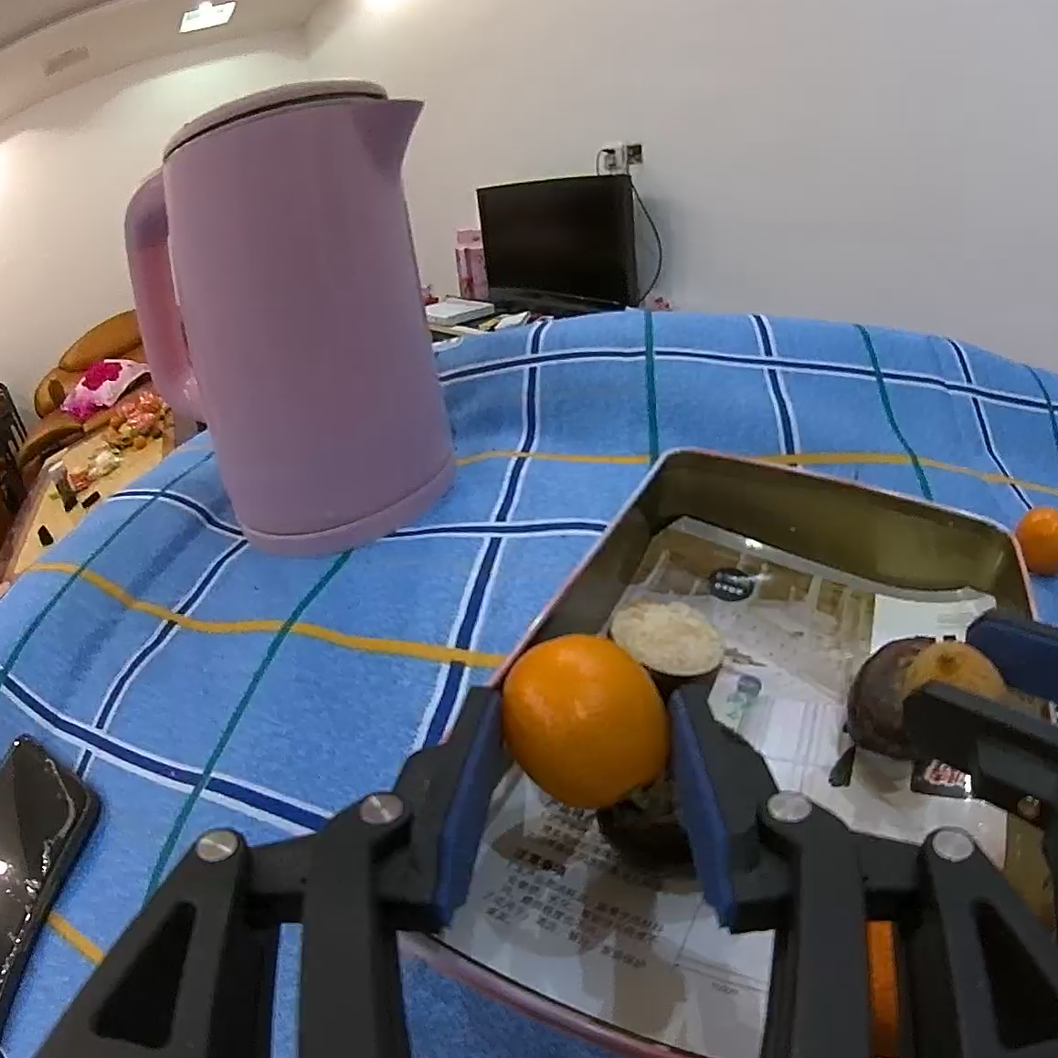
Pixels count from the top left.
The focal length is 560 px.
1. A hand sweeping in sideways from the right side of the frame would come level with which one first, the orange at (587, 726) or the tall mauve cylinder at (291, 339)?
The orange.
2. After the wrist spins the camera half a turn around its viewing axis, where would the tall mauve cylinder at (291, 339) be relative to the orange at (587, 726): left or right?
Right.
3. Making a collage where they overlap and the real depth order is kept, which of the tall mauve cylinder at (291, 339) or the orange at (587, 726) goes behind?
The tall mauve cylinder.
